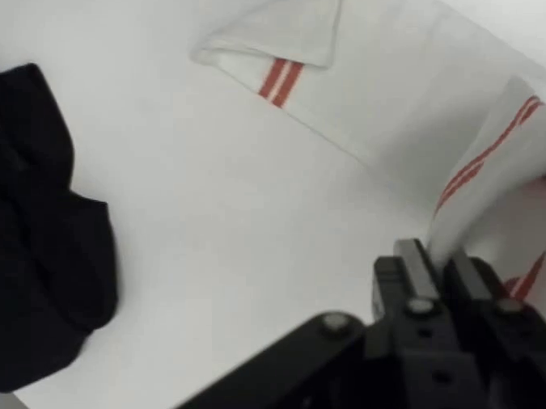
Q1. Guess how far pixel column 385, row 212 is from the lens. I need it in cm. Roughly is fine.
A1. Looks like 53 cm.

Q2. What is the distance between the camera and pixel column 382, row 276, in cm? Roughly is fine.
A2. About 16 cm from the camera.

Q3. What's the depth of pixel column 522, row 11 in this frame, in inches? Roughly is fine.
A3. Maybe 18 in.

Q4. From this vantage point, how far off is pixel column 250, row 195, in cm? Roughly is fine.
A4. 57 cm.

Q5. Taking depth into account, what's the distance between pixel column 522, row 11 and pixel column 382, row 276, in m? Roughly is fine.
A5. Straight line: 0.37 m.

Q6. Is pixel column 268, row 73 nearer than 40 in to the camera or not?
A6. yes

